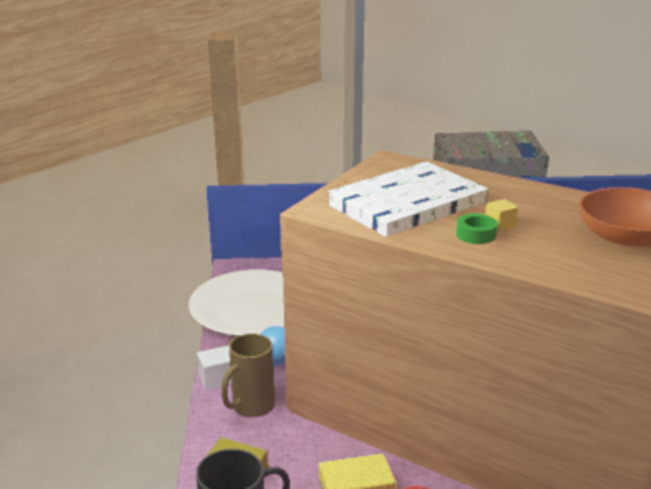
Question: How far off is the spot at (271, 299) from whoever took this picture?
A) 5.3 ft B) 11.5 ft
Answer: A

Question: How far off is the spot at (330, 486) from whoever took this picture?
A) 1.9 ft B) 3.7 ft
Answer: B

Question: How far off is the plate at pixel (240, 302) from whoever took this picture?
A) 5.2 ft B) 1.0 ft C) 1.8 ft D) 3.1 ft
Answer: A

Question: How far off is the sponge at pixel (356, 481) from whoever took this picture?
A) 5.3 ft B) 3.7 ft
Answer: B

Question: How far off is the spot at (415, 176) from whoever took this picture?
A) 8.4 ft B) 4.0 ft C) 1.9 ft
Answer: B

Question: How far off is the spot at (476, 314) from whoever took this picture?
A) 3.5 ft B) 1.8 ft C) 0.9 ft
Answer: A

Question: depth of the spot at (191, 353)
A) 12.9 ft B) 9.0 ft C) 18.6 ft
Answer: B

